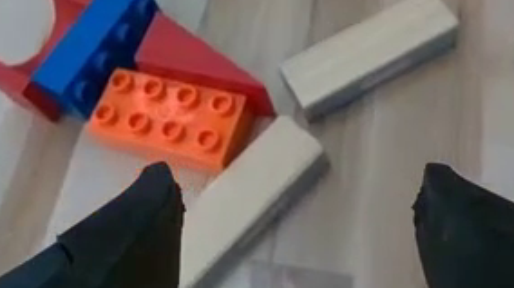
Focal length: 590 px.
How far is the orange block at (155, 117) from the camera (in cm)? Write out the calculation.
Actual size ≈ 6.5 cm
Opposite edges: (99, 105), (246, 137)
Apparent size = √((246 − 99)² + (137 − 105)²) = 150 px
Distance from the camera = focal length × actual size ÷ apparent size = 590 × 6.5 ÷ 150 = 25.6 cm
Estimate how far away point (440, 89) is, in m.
0.25
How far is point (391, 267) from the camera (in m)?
0.22
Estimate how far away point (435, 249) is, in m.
0.10
